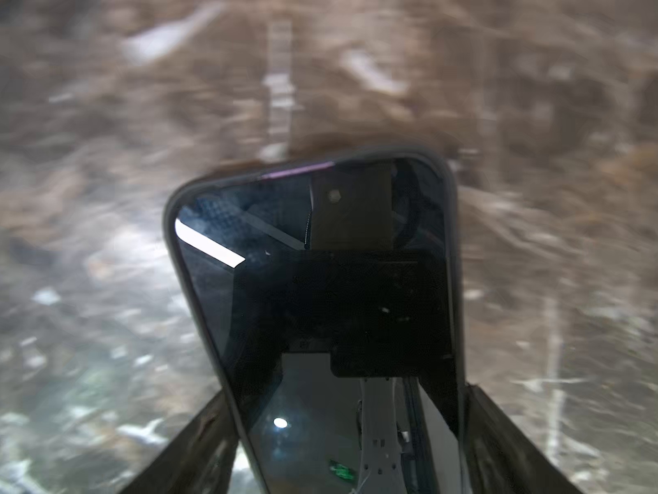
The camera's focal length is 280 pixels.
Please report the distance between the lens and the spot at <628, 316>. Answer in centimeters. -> The camera is 8.9cm from the spot at <628, 316>.
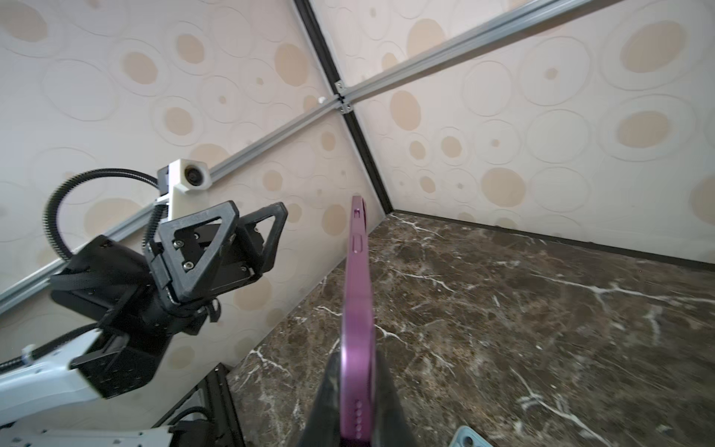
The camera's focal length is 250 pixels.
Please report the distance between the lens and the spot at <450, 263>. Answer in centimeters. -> The camera is 62.9cm from the spot at <450, 263>.
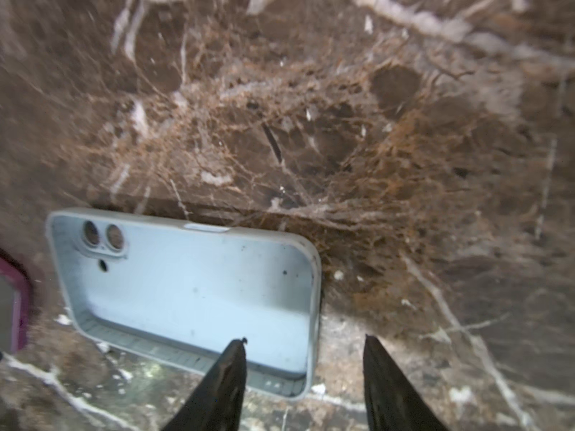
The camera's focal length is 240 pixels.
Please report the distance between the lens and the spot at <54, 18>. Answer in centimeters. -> The camera is 12.3cm from the spot at <54, 18>.
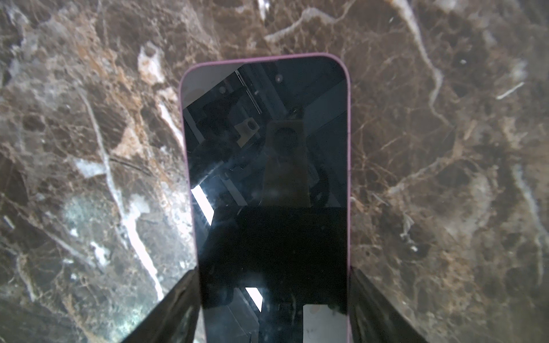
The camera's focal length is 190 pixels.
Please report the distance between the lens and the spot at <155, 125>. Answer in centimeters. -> The camera is 9.1cm from the spot at <155, 125>.
